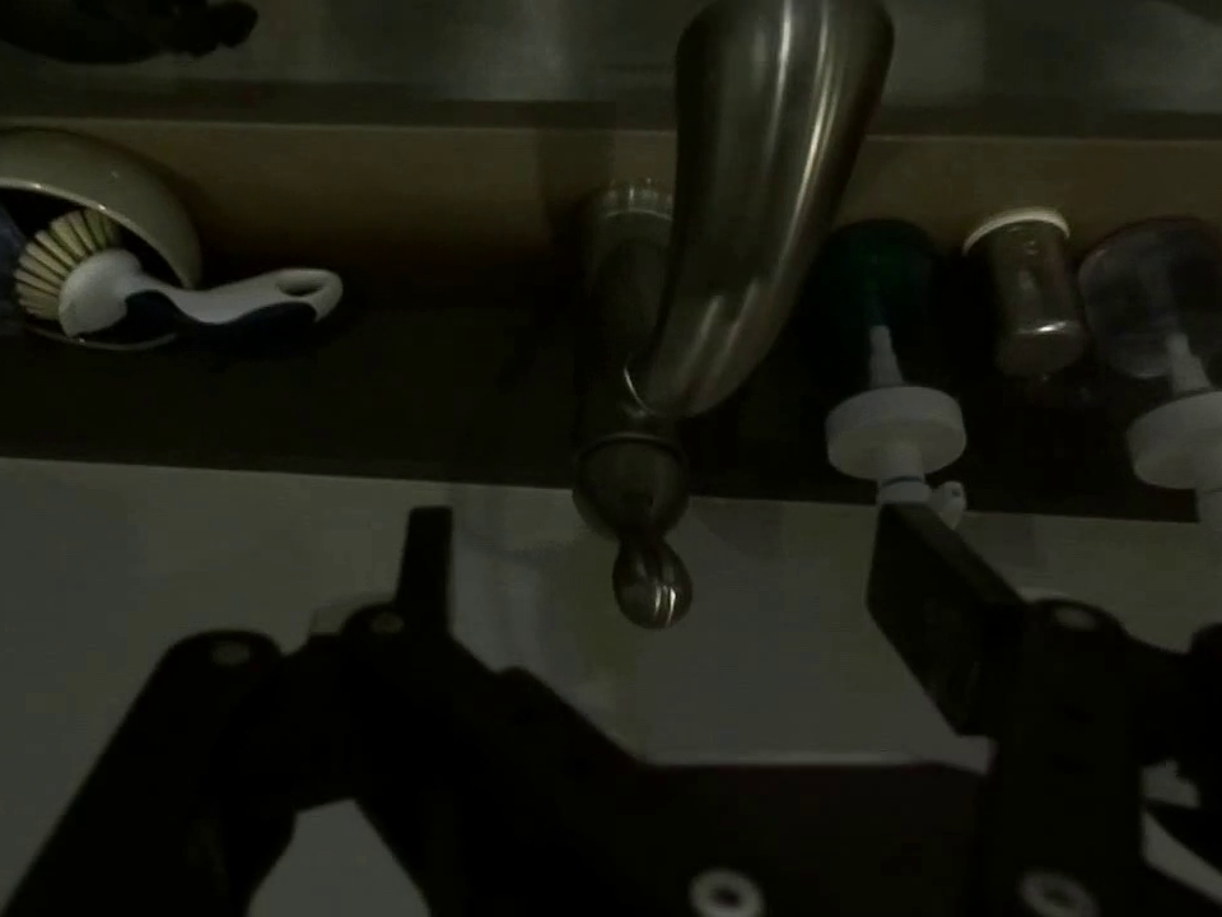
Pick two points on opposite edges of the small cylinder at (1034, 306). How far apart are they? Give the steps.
True size ≈ 8.0 cm
Opposite edges: (1008, 210), (1053, 375)
Size in the image = sqrt((1053 - 1008)^2 + (375 - 210)^2) = 171 px
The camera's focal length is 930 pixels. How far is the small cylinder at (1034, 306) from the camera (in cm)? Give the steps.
Depth = focal length * true size / size in the image = 930 * 8.0 / 171 = 43.5 cm
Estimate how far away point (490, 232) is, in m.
0.481
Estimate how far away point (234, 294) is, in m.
0.470
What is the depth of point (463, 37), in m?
0.461
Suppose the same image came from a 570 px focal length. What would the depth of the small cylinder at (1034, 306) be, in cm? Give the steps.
Depth = focal length * true size / size in the image = 570 * 8.0 / 171 = 26.7 cm
